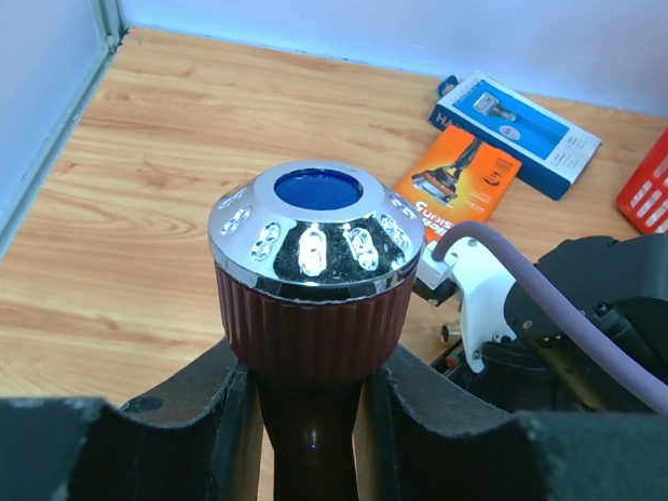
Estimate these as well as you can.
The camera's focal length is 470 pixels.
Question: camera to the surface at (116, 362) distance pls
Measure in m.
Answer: ~0.369 m

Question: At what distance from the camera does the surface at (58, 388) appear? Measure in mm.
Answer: ~350 mm

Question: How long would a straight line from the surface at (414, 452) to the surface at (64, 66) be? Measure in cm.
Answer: ~64.4 cm

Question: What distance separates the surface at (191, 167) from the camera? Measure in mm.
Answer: ~505 mm

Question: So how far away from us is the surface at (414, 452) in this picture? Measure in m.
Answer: ~0.061 m

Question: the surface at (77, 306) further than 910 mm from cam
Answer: no

